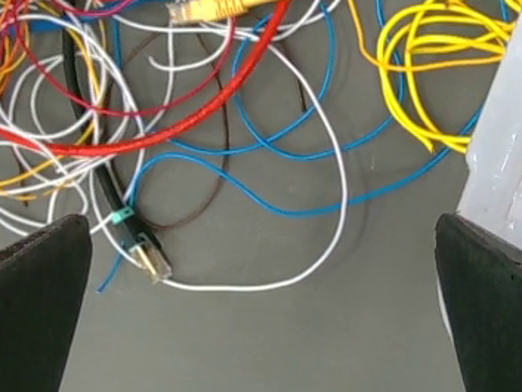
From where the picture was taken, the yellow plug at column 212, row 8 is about 28.9 centimetres away.
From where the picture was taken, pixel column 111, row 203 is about 31.6 centimetres away.
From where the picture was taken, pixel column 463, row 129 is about 27.1 centimetres away.
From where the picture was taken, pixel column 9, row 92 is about 34.3 centimetres away.
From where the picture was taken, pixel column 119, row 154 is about 32.3 centimetres away.
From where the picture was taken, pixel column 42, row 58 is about 33.6 centimetres away.
